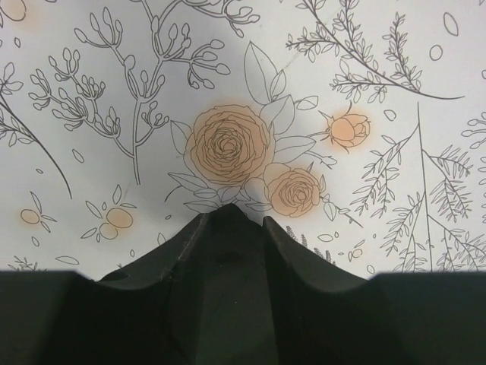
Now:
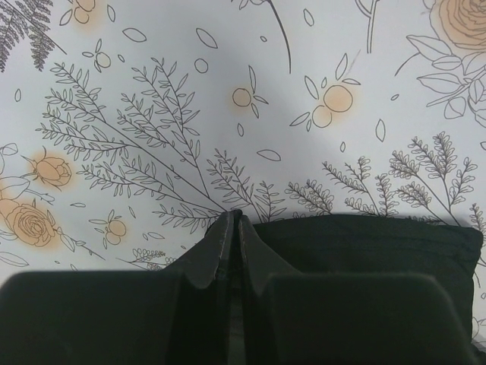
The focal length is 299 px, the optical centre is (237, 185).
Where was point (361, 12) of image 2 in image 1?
[125, 154]
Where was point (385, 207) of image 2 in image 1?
hidden
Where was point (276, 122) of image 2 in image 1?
[67, 235]
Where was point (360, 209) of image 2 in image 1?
hidden
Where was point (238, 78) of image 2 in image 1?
[22, 201]
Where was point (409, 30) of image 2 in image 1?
[169, 168]
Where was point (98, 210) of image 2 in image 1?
out of view
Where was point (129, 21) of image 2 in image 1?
out of view
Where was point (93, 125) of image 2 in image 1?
out of view
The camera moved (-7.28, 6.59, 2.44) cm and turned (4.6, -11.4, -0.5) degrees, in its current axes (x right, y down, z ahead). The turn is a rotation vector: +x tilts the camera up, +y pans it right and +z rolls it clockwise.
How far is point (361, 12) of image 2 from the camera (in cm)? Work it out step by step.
Same point in image 1: (125, 154)
Lens distortion: small
Corrected for the turn = (125, 154) rotated by (-4.6, 11.4, 0.5) degrees = (189, 178)
Disparity in x = 189 - 361 = -172 px
Pixels from centre = 189 - 237 = -48 px
Depth = (focal length × move right - pixels from centre × move ahead) / disparity = (299 × (-7.28) - (-48) × 2.44) / (-172) = (-2176.72 - (-117.12)) / (-172) = -2059.6 / (-172) = 12.0 cm
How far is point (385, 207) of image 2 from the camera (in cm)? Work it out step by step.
Same point in image 1: hidden, so can't triangulate
Depth by eye ≈ 14.5 cm
